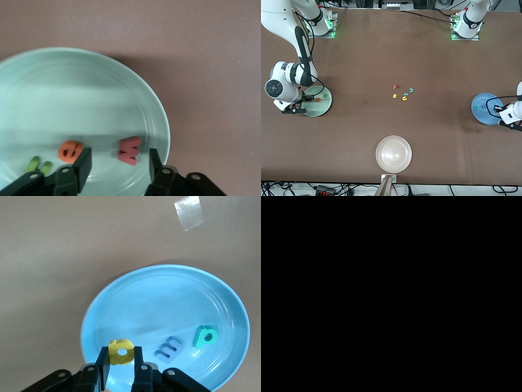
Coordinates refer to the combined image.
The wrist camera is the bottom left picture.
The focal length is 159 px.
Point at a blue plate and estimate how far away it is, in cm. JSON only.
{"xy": [163, 302], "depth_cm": 18.9}
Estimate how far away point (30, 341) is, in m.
0.22
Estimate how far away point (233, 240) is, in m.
0.17
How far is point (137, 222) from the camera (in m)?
0.17
